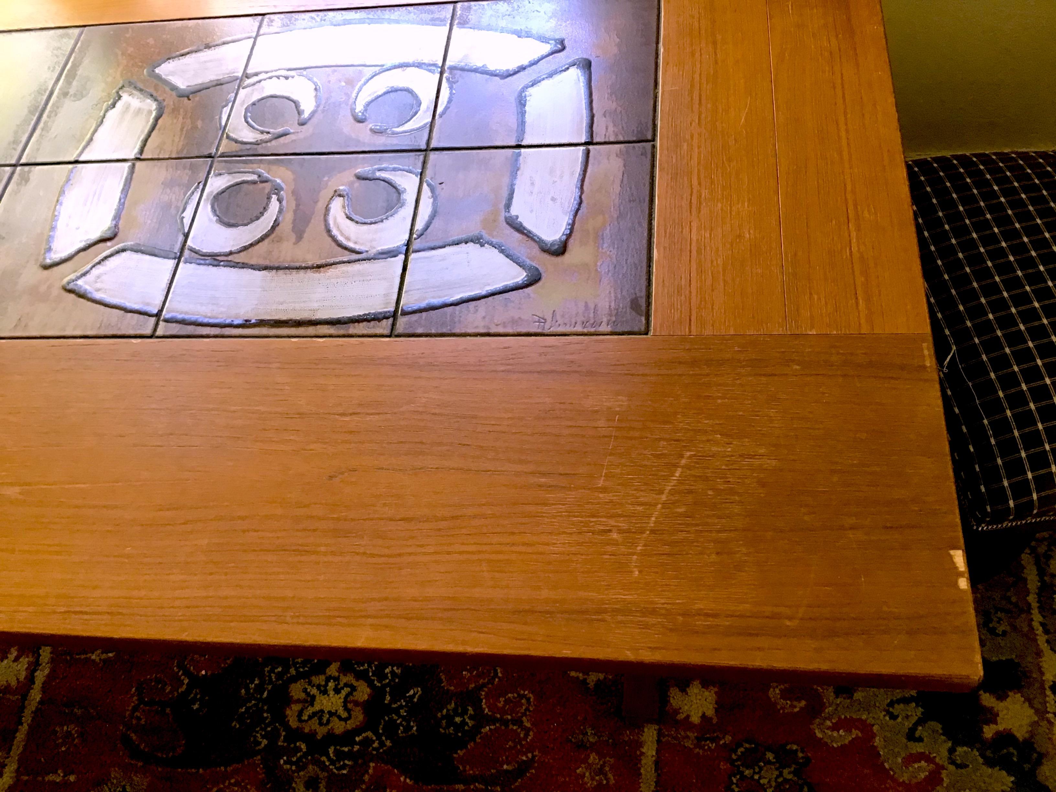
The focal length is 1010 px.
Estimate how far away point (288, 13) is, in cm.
78.3
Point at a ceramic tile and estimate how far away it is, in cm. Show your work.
Location: (297, 246)
Endpoints: (166, 305), (415, 200)
Apparent size = √((415 − 166)² + (305 − 200)²) = 270 px
Physical size ≈ 17.5 cm
Depth = focal length × physical size / apparent size = 1010 × 17.5 / 270 = 65.5 cm
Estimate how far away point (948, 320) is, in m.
0.70
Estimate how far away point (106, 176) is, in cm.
71.0
